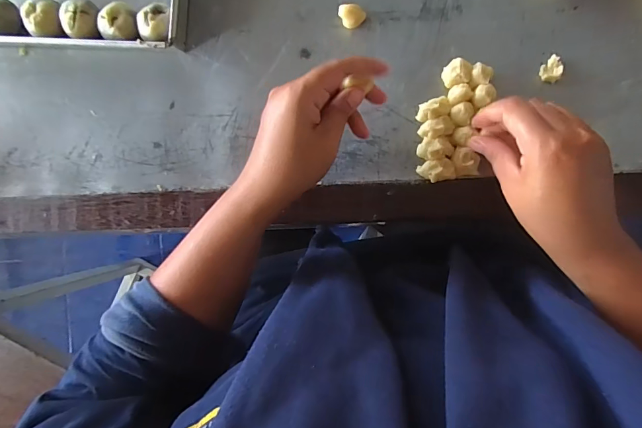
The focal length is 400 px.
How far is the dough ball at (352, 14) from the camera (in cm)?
37.1
